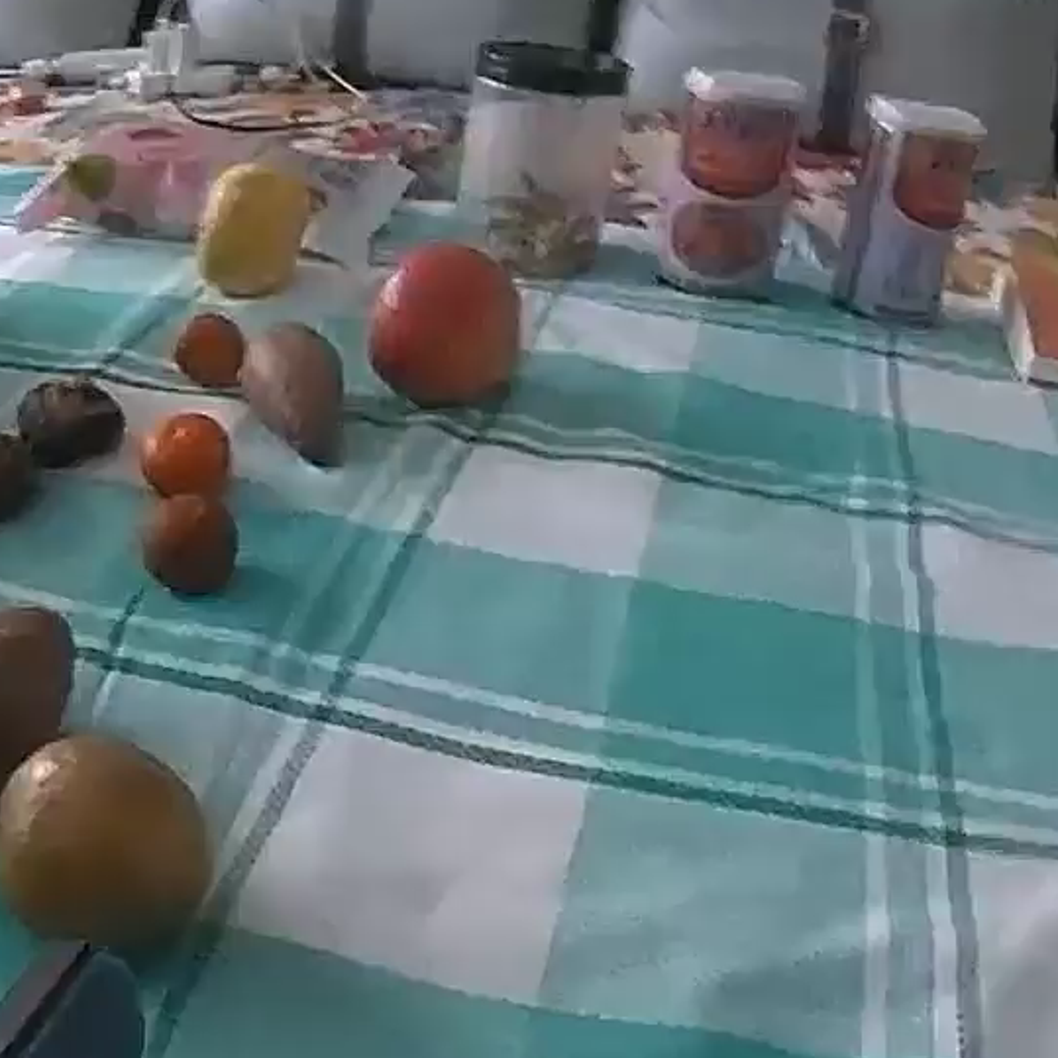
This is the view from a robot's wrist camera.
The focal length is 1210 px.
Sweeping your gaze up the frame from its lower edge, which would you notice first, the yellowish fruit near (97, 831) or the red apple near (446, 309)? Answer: the yellowish fruit
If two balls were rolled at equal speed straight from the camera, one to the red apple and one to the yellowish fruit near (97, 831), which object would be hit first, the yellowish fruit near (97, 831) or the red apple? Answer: the yellowish fruit
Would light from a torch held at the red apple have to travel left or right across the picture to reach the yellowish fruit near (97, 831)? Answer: left
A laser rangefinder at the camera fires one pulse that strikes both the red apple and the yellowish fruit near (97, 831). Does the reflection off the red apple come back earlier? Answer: no
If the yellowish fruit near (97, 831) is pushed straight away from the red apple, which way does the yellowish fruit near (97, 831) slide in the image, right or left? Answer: left
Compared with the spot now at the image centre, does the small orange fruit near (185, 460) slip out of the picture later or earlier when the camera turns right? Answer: earlier
